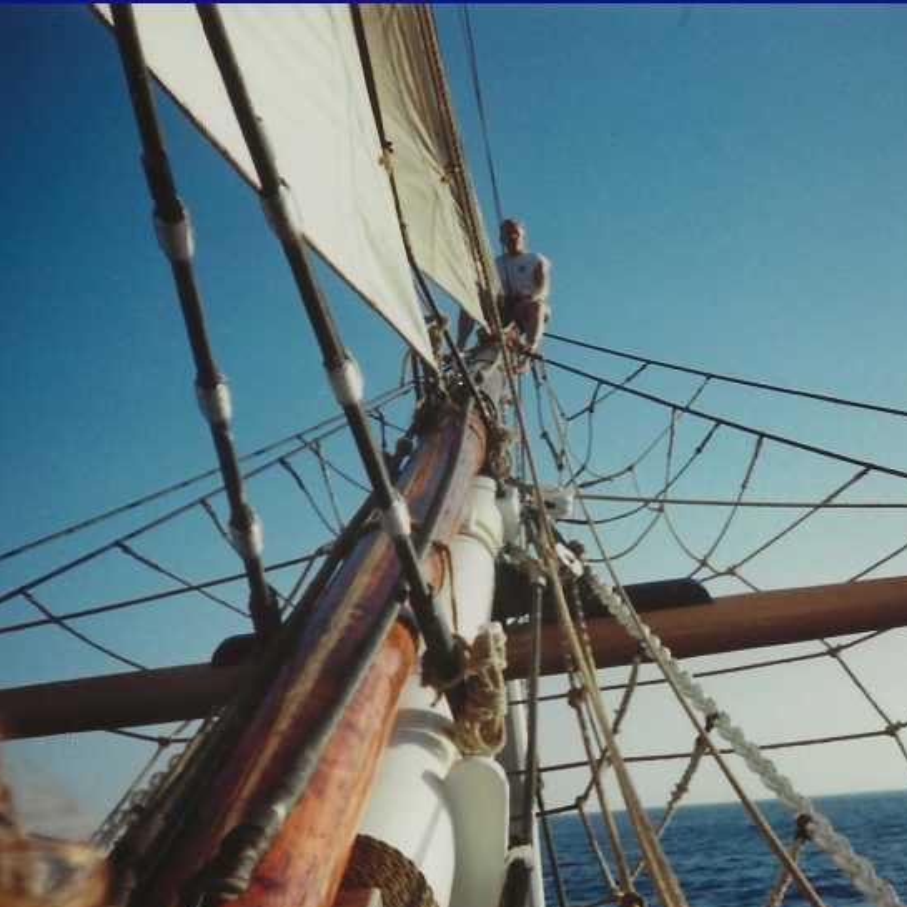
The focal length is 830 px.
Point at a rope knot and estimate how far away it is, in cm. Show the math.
Location: (483, 694)
Endpoints: (478, 754), (491, 623)
Span in pixels = √((491 - 478)² + (754 - 623)²) = 132 px
True span ≈ 36.6 cm
Depth = focal length × true span / span in pixels = 830 × 36.6 / 132 = 230.1 cm
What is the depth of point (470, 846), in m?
2.133
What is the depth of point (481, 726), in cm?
227.9
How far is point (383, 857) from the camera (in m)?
1.795
